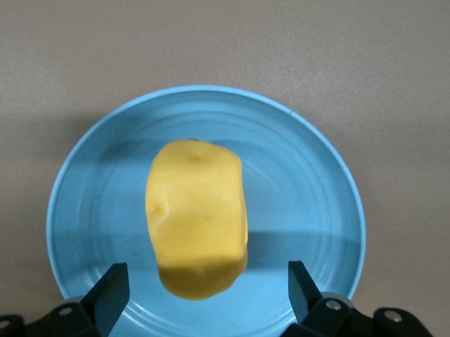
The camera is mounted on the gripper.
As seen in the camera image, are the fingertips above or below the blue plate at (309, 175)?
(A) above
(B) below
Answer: (B) below
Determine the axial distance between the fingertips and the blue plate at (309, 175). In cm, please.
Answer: 0.9 cm
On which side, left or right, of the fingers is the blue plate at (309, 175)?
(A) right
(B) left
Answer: (A) right
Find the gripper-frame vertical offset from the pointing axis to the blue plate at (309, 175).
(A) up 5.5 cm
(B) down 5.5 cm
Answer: (A) up 5.5 cm
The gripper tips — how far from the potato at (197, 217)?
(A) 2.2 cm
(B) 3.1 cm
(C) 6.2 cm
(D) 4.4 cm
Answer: (D) 4.4 cm
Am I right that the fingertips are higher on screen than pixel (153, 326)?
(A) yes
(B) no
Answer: (A) yes
